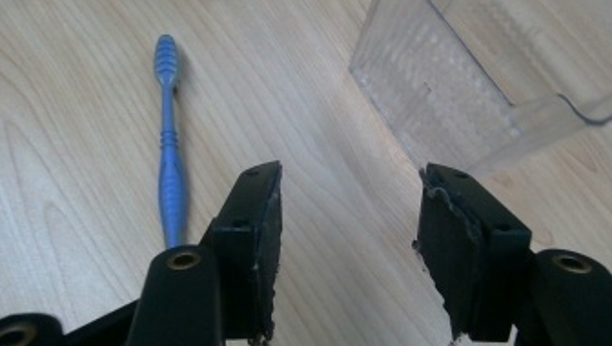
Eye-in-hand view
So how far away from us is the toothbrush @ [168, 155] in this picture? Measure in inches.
7.6in.

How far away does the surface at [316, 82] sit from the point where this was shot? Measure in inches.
9.4in.

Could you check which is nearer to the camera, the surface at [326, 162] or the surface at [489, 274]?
The surface at [489, 274].

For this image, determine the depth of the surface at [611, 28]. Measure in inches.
7.9in.

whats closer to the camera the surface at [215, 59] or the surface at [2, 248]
The surface at [2, 248].

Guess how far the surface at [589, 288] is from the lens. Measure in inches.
2.5in.

